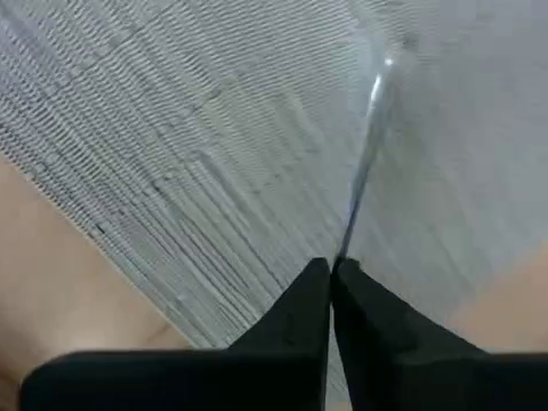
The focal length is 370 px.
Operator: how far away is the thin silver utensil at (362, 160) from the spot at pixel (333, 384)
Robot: Around 8.5 centimetres.
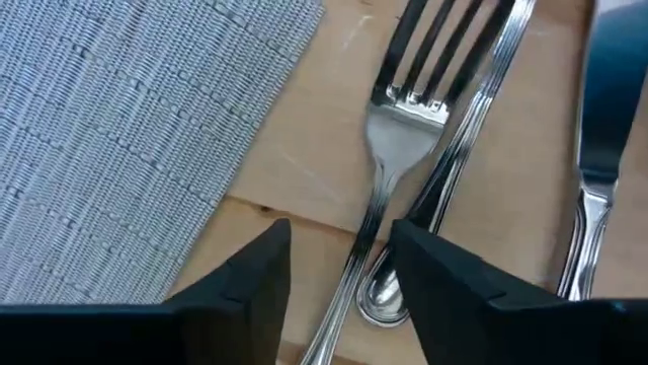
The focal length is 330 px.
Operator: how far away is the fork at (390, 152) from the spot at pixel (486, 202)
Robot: Around 3.6 centimetres.
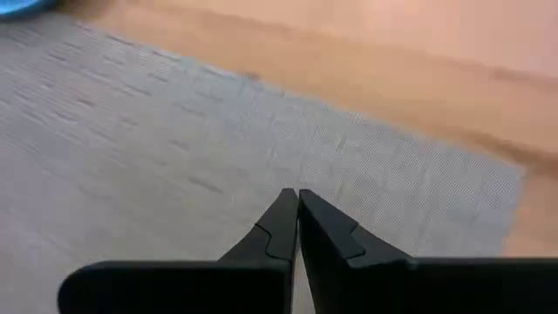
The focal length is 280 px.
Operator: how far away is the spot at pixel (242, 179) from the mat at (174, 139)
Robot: Around 6.9 centimetres.
